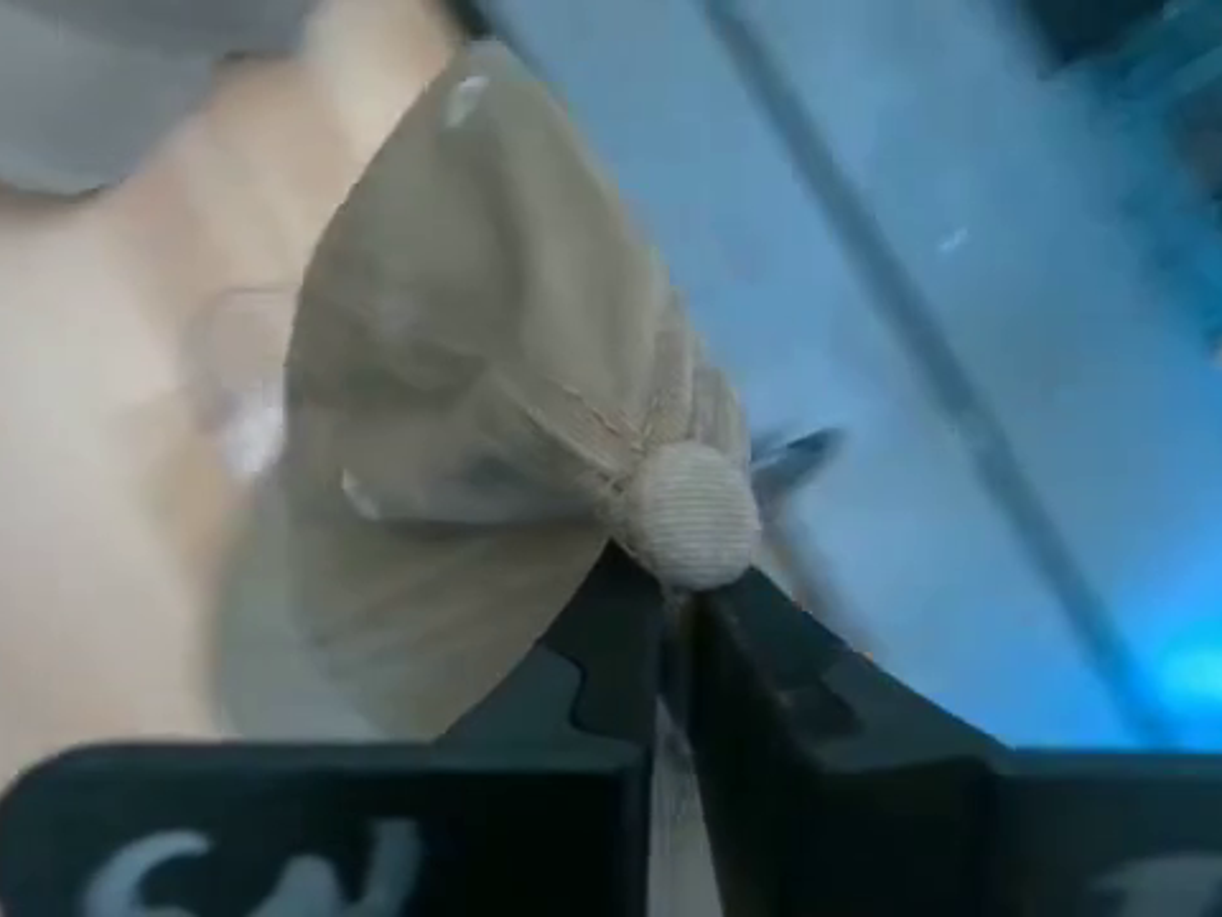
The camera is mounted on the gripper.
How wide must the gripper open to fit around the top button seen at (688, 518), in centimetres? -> 1.5 cm
